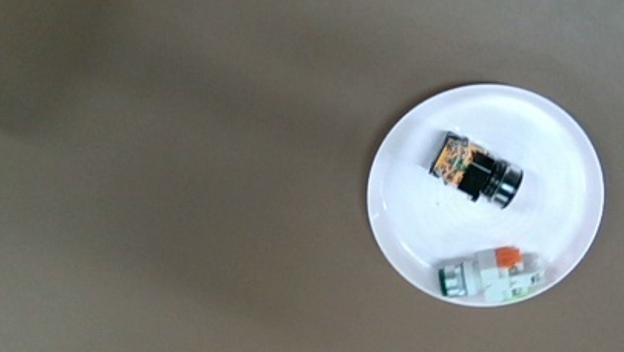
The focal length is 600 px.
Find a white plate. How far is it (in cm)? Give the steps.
Pixel: (427, 224)
Endpoints: (371, 218), (599, 168)
Size in the image = √((599 - 371)² + (218 - 168)²) = 233 px
True size ≈ 18.4 cm
Distance from the camera = focal length · true size / size in the image = 600 · 18.4 / 233 = 47.4 cm
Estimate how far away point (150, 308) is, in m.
0.555
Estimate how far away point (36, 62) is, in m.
0.497
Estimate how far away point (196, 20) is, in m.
0.473
